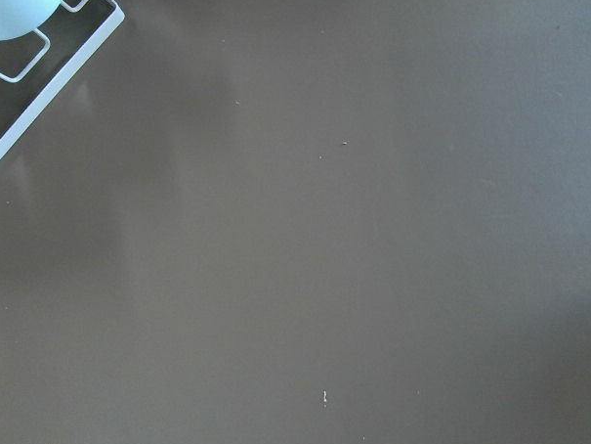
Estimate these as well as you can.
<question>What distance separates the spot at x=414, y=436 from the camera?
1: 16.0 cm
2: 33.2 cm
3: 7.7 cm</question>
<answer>2</answer>
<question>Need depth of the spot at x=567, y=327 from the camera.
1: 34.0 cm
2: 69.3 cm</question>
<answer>1</answer>
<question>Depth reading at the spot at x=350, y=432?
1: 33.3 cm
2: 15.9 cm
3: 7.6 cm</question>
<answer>1</answer>
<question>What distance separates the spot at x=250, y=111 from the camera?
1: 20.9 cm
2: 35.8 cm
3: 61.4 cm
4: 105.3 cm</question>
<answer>2</answer>
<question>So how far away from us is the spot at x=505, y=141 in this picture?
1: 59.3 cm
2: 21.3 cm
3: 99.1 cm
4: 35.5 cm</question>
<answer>4</answer>
